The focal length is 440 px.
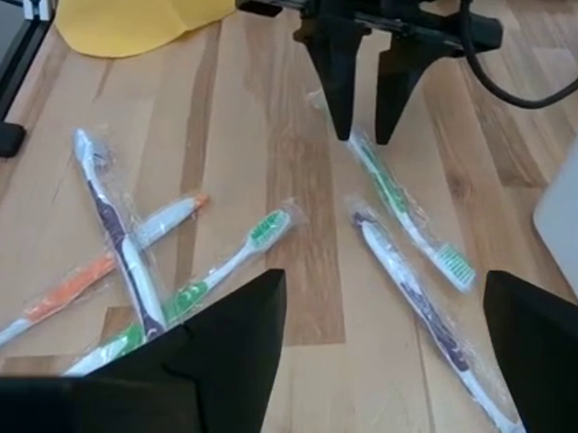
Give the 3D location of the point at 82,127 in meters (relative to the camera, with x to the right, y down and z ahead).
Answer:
(-0.148, -0.064, 0.341)

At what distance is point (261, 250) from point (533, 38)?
377 millimetres

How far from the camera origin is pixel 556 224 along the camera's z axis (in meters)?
0.274

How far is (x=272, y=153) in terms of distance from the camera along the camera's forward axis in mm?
332

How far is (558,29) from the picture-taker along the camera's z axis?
44.9cm

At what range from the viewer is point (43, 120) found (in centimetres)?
34.3

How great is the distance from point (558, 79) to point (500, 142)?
12.3cm

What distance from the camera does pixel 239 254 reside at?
28.0cm

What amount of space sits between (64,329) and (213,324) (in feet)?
0.694

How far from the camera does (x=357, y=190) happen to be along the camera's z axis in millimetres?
314

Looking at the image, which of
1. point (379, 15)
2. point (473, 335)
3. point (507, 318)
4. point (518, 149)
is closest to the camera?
point (507, 318)

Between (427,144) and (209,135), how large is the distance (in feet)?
0.551

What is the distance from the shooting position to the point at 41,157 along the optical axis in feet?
1.059

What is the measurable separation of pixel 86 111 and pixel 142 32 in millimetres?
92

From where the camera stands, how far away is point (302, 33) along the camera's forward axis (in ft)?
0.956

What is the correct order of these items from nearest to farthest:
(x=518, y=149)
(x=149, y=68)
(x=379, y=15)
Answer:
(x=379, y=15) < (x=518, y=149) < (x=149, y=68)

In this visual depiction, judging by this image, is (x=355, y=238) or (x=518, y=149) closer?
(x=355, y=238)

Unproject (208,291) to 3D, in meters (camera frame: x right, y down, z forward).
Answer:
(-0.046, 0.044, 0.266)

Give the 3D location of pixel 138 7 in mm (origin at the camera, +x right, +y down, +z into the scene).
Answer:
(-124, -174, 385)

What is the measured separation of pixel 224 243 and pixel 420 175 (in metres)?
0.151

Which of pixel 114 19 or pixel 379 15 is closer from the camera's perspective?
pixel 379 15

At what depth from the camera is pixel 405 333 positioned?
256 millimetres

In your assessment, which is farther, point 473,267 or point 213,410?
point 473,267
